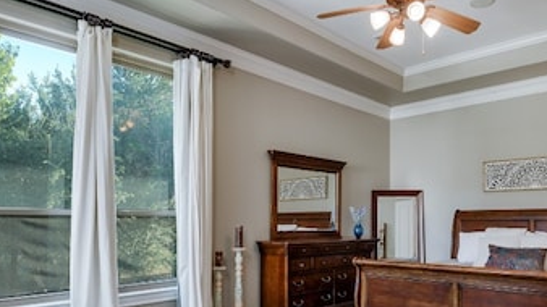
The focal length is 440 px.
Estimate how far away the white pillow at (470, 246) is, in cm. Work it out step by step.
Edge pixels: (471, 231), (471, 265)
Actual size ≈ 38.8 cm
Size in the image = 265 - 231 = 34 px
Distance = focal length * actual size / size in the image = 440 * 38.8 / 34 = 502.1 cm
